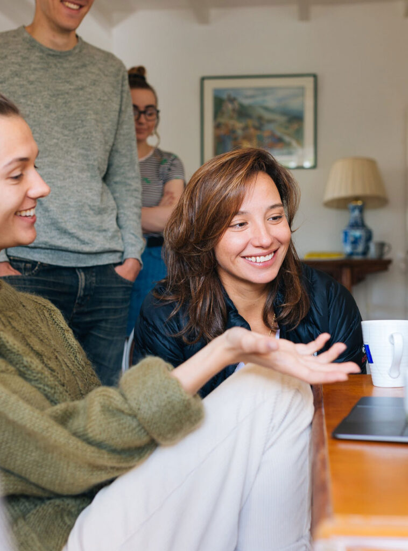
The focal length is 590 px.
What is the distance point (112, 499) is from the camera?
819 mm

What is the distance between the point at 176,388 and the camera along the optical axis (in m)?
0.81

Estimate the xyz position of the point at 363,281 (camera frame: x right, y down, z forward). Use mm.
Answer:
(1206, 47, 4512)

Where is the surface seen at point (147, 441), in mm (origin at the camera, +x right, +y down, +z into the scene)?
(-79, 230, 826)

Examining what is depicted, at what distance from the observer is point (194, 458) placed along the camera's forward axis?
0.85 m

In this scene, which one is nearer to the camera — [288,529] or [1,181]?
[288,529]

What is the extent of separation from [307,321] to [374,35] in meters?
3.67

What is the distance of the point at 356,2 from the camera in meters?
4.41

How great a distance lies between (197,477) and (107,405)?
0.17 metres

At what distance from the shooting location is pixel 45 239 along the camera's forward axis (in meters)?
1.69

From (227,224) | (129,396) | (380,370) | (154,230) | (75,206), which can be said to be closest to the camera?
(129,396)

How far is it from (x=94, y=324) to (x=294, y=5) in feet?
11.7

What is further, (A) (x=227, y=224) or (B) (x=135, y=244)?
(B) (x=135, y=244)

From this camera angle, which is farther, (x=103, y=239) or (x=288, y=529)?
(x=103, y=239)

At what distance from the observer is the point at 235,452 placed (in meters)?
0.87

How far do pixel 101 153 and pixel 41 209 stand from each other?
269 mm

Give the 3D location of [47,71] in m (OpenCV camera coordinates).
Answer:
(-0.47, -0.61, 1.78)

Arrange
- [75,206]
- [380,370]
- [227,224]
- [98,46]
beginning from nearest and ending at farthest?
[380,370]
[227,224]
[75,206]
[98,46]

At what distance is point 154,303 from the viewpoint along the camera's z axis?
151 cm

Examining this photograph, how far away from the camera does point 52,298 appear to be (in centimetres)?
168

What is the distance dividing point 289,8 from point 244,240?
3.65m

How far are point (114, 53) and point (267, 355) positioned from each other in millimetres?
4315

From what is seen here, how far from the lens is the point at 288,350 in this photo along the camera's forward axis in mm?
856
